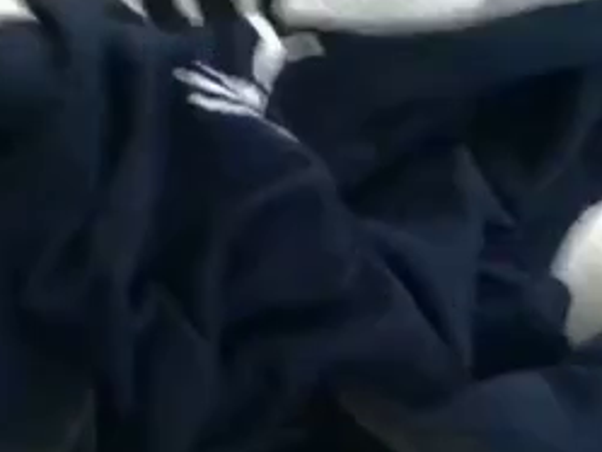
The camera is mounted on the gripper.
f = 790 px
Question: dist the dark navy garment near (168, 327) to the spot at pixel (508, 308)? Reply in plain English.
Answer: About 54 mm, straight-line.

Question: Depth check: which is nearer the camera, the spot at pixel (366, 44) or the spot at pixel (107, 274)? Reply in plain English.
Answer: The spot at pixel (107, 274) is closer to the camera.

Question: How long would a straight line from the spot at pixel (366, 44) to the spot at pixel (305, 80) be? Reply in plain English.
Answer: Close to 10 mm.

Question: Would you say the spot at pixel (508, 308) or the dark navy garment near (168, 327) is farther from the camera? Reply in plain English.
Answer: The spot at pixel (508, 308) is deeper.

